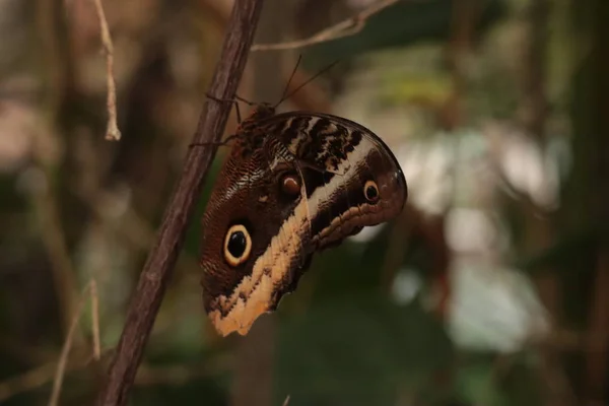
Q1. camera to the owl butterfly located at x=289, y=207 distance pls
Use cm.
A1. 49.3 centimetres

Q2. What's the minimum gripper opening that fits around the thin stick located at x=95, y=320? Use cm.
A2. 0.3 centimetres

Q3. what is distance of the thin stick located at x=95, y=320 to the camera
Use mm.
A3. 480 millimetres

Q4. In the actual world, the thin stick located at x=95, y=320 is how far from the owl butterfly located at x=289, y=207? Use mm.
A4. 94 millimetres

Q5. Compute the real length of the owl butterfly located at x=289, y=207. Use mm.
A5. 101 millimetres

